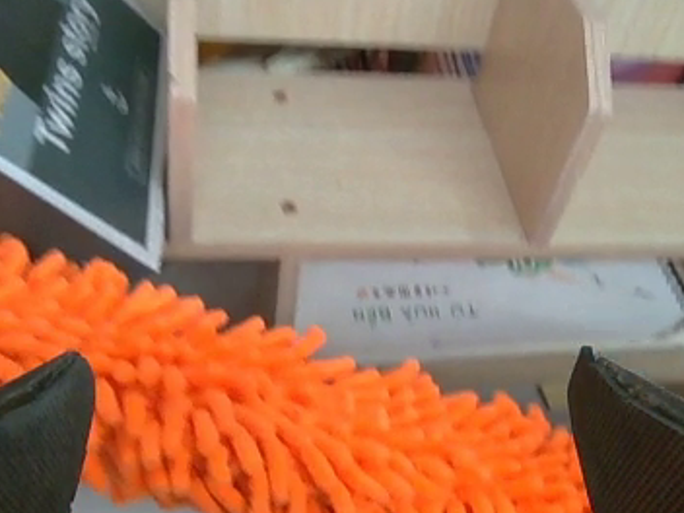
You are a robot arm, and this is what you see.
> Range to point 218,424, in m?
~0.262m.
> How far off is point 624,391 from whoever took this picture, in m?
~0.121m.
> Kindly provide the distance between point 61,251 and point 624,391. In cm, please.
~24.6cm.
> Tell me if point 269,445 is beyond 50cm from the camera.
No.
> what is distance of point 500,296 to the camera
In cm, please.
~52.2cm.
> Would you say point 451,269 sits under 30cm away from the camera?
No.
